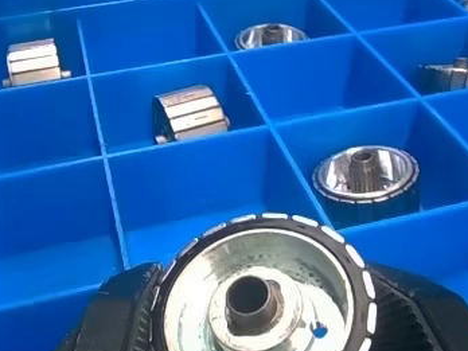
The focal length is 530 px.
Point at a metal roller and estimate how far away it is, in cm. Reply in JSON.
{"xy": [264, 330], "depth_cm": 8.0}
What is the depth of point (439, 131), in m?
0.171
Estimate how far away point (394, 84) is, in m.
0.192
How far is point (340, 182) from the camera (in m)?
0.171
